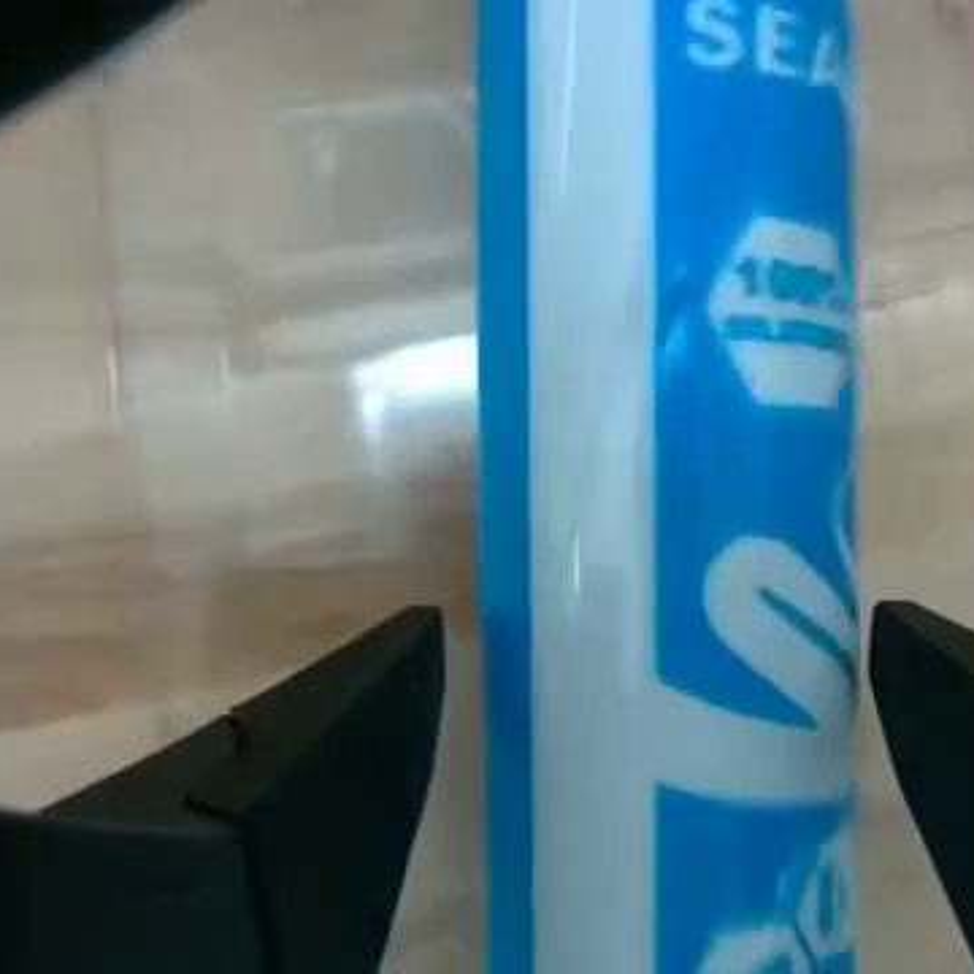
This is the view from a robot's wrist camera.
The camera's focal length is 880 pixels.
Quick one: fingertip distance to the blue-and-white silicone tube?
Roughly 6.3 cm.
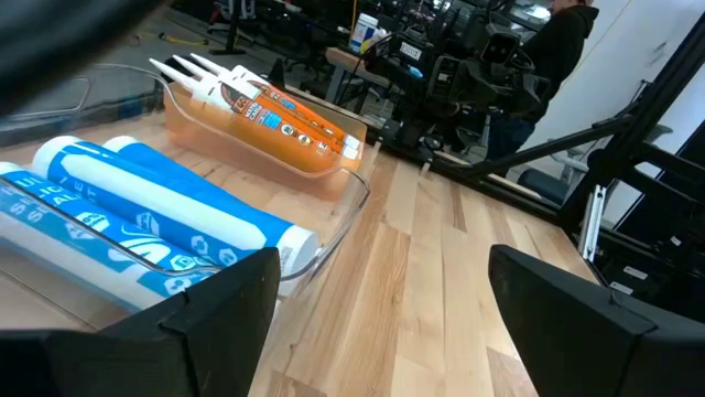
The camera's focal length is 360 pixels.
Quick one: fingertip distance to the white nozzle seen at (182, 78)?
Roughly 43.6 cm.
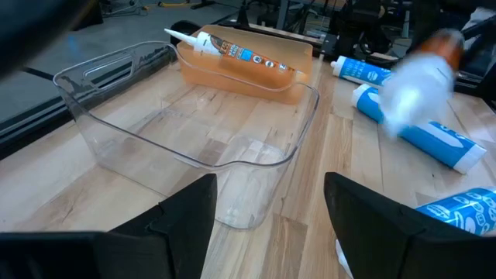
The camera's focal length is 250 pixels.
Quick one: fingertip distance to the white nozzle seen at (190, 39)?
Roughly 44.4 cm.
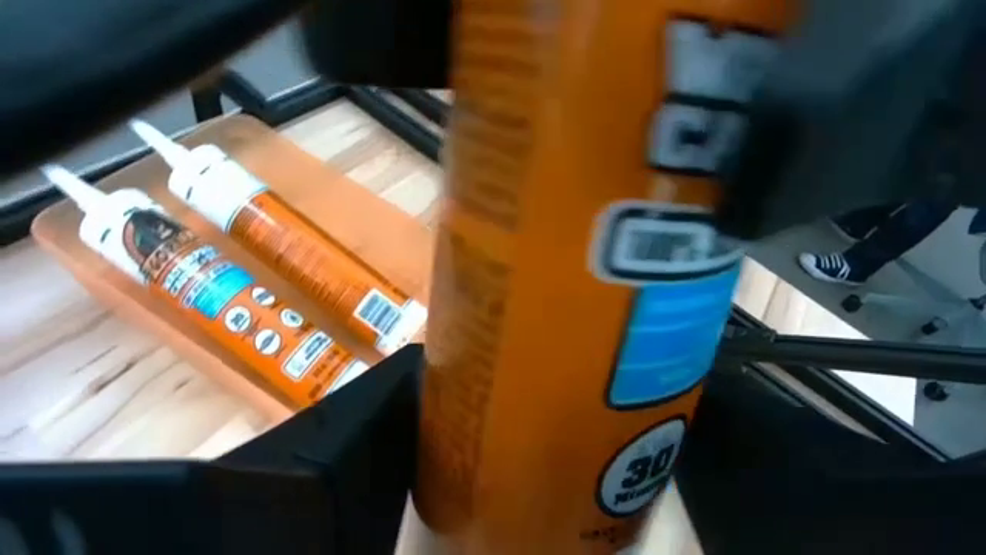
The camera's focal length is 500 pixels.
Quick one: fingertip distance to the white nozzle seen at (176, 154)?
Roughly 39.2 cm.
